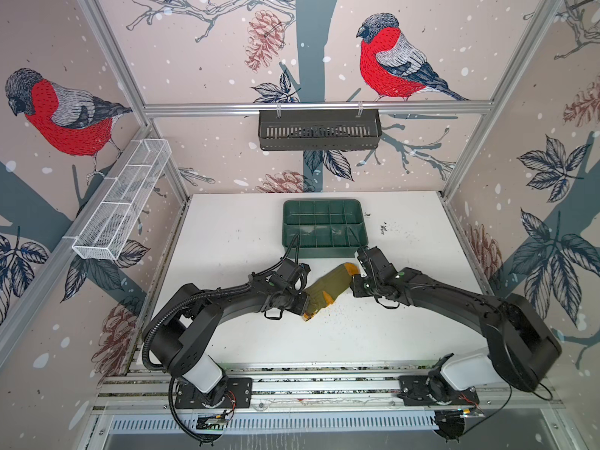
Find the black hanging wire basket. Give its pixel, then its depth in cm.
(280, 130), 95.2 cm
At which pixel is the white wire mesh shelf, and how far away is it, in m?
(118, 198), 0.787 m
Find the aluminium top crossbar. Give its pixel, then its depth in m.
(151, 109), 0.938 m
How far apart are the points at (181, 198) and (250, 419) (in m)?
0.903
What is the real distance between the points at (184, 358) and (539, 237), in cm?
92.7
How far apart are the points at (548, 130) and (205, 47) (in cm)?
98.4
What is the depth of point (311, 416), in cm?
71.4
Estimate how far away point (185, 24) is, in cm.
78.1
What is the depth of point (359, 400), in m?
0.733
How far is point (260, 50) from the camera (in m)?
0.838
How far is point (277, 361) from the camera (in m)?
0.802
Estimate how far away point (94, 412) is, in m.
0.723
